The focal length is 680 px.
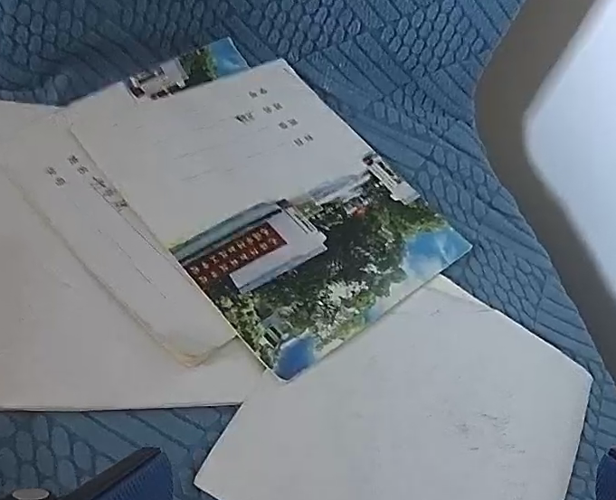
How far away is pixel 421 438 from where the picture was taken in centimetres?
33.2

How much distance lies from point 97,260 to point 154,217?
0.043 metres

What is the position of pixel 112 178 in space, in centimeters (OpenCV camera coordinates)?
(-10.9, -4.0, 36.5)

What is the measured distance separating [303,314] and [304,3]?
8.44 inches

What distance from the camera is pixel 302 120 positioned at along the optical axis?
446 mm

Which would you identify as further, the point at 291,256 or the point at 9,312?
the point at 291,256

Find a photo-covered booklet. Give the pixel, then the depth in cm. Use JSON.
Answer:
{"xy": [275, 209], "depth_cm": 39.3}

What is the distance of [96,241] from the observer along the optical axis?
0.338m

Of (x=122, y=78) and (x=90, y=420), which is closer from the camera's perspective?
(x=90, y=420)

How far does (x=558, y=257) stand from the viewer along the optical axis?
22.37 inches

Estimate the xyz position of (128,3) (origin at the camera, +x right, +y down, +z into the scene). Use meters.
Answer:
(-0.113, -0.152, 0.389)

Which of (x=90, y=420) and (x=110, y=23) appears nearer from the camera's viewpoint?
(x=90, y=420)

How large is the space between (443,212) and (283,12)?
0.570 feet

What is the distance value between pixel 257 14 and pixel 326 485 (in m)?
0.302

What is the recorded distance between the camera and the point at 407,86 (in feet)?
1.639

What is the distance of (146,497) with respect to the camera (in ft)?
0.409

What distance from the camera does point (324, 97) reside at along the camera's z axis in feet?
1.540

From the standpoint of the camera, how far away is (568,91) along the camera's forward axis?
538 mm

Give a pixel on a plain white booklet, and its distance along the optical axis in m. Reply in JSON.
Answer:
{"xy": [411, 444], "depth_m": 0.329}
